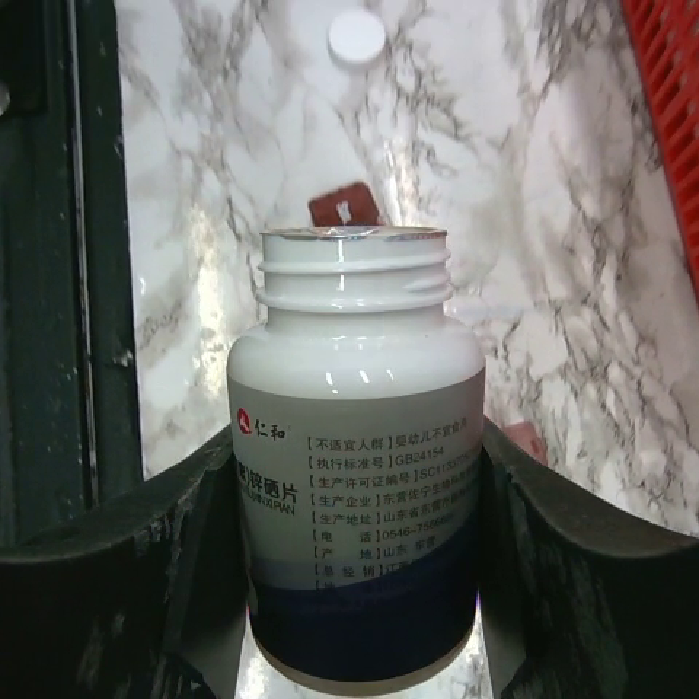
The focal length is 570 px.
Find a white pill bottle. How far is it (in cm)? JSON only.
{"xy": [357, 386], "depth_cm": 9.2}
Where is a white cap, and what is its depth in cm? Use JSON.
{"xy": [357, 32], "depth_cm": 39.0}
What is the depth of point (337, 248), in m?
0.094
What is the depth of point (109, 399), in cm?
36.2
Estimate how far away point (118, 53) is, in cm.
38.5
